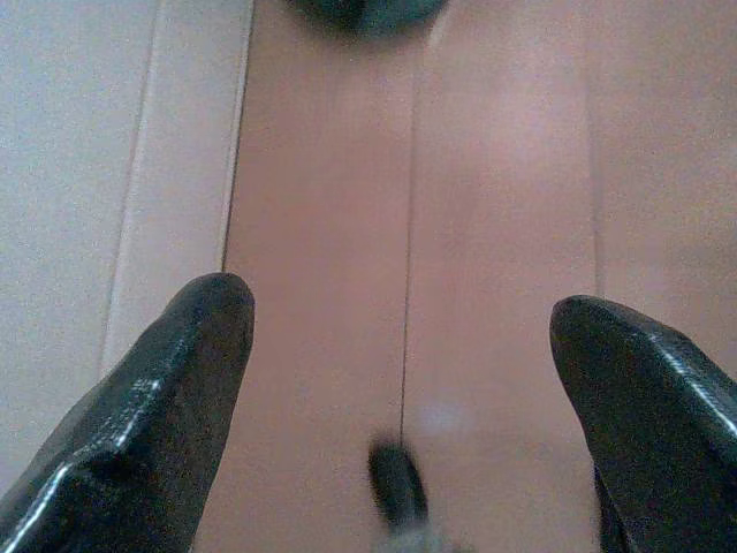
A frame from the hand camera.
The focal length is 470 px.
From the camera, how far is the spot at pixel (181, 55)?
54.5 centimetres
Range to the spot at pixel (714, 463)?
7.4 centimetres
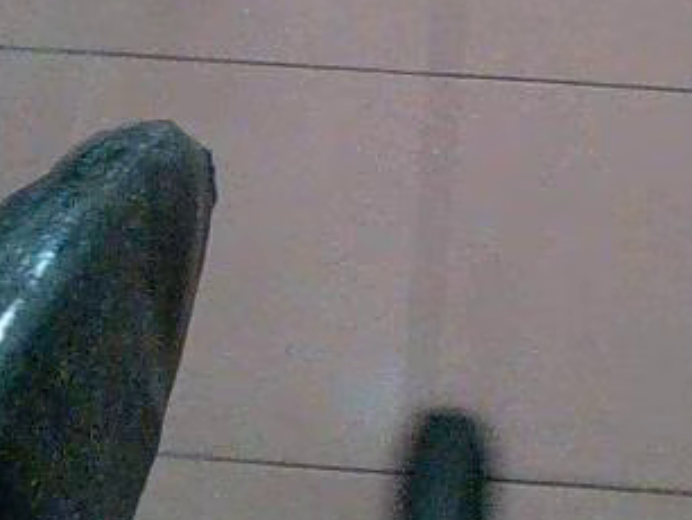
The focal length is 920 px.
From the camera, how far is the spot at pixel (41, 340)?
6.9 centimetres
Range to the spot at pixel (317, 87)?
71.1 centimetres
